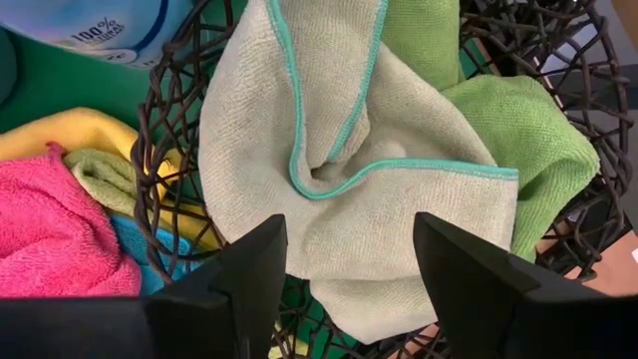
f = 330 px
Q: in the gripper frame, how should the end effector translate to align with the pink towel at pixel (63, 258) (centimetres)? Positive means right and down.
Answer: -17.7, 6.6
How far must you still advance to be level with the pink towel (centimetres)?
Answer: 8.1
